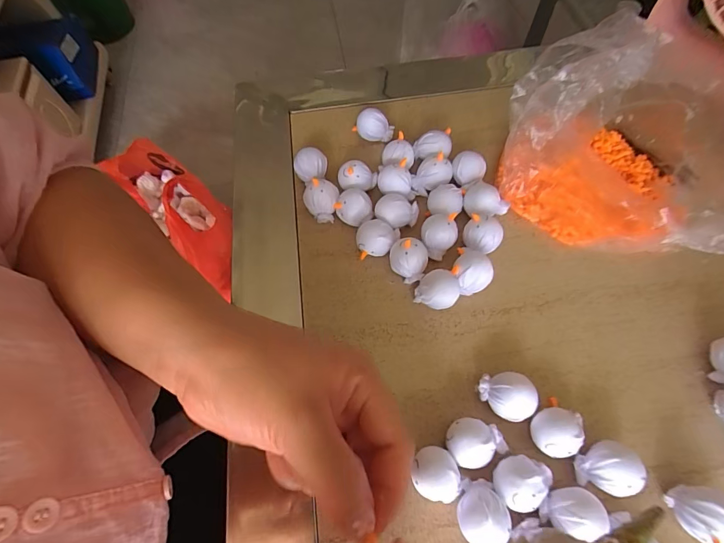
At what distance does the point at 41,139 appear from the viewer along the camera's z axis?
0.226 metres

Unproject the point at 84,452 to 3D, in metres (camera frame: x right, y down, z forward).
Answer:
(-0.124, 0.081, 0.171)

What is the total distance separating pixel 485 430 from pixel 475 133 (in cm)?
24.2

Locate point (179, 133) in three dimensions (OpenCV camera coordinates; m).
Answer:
(-0.706, -0.536, 1.481)

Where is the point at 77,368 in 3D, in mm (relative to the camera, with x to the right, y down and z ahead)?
(-142, 48, 191)

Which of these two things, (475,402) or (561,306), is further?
(561,306)

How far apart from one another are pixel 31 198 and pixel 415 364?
0.815 ft

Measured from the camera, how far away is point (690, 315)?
0.838 feet

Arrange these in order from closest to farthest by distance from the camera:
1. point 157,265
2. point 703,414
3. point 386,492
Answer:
point 386,492 < point 157,265 < point 703,414

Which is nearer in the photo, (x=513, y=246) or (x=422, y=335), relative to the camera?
(x=422, y=335)

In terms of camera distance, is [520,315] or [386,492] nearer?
[386,492]

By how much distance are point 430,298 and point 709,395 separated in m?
0.176

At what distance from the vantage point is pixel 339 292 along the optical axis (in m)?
0.274

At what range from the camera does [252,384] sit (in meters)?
0.149

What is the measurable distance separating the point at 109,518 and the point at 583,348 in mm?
270

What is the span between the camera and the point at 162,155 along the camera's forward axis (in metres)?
0.920

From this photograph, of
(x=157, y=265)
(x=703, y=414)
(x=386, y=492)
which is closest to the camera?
(x=386, y=492)

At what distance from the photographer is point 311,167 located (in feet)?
0.975

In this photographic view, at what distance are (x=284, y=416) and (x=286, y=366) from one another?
1.9 centimetres

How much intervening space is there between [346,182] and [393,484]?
0.205m

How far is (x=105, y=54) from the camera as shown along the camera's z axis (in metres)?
1.563

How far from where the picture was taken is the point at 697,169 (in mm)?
244

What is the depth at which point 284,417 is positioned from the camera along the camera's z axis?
146mm
